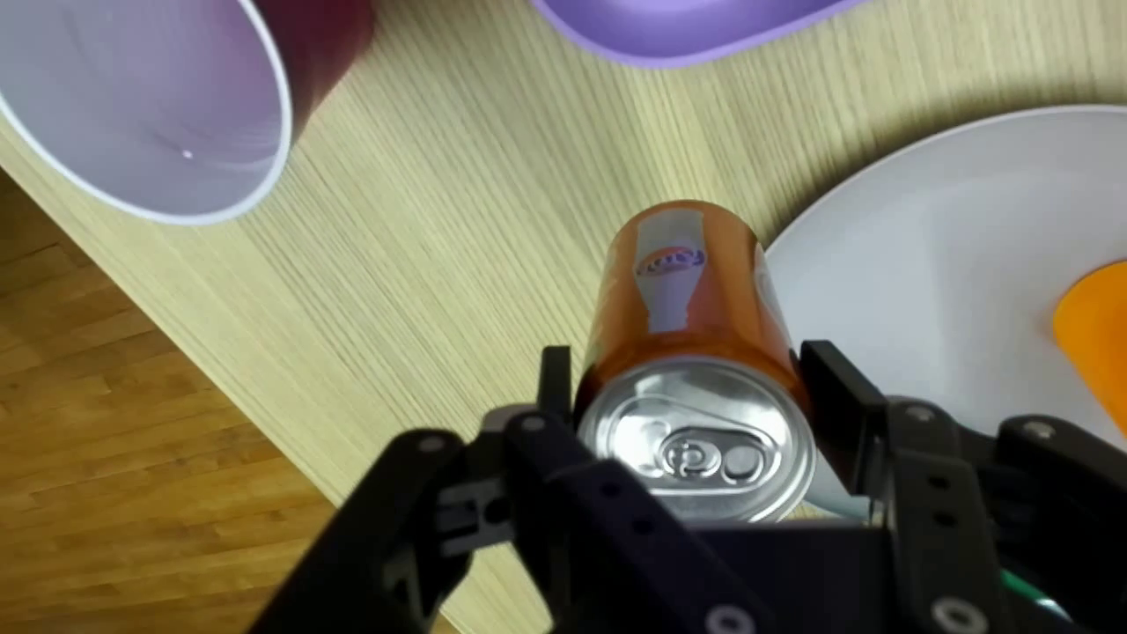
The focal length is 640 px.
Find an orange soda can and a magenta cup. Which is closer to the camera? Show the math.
Orange soda can: at (690, 401), depth ~ 13.8 cm
Magenta cup: at (162, 91), depth ~ 23.3 cm
Compare the depths: 13.8 < 23.3
Closer: orange soda can
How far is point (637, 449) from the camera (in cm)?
14.3
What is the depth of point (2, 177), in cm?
118.9
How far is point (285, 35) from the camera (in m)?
0.183
